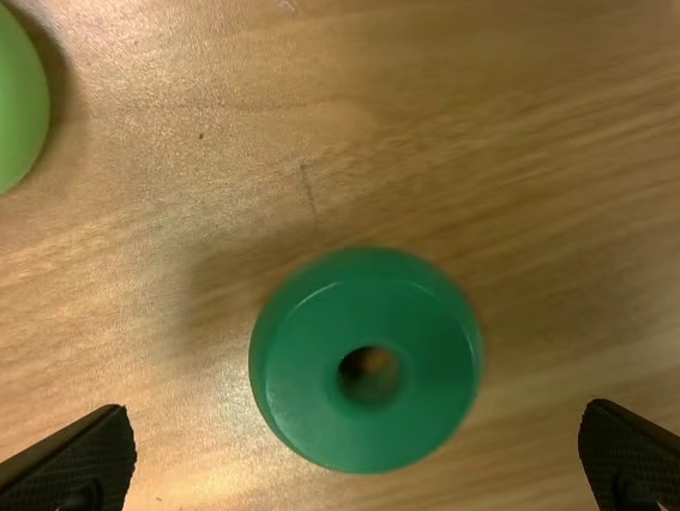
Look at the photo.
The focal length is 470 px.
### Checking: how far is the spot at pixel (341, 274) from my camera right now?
about 10.6 cm

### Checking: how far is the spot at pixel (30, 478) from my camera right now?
about 6.2 cm

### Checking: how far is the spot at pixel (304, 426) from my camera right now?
about 11.2 cm

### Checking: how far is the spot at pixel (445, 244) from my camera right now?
about 12.4 cm

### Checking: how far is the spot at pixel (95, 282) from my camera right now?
about 12.2 cm

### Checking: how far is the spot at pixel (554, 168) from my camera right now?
about 12.1 cm

